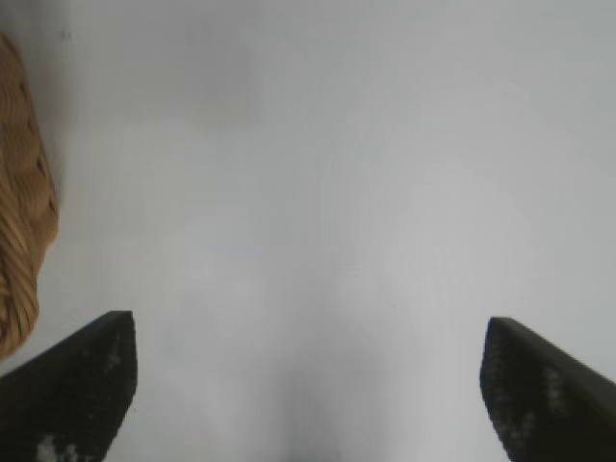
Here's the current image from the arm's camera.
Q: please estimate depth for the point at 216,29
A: It's roughly 11 inches from the lens.
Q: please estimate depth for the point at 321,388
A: It's roughly 13 inches from the lens.
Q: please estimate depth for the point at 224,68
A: It's roughly 11 inches from the lens.
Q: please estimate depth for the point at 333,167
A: It's roughly 12 inches from the lens.
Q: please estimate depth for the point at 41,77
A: It's roughly 11 inches from the lens.
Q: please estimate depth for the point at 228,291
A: It's roughly 12 inches from the lens.
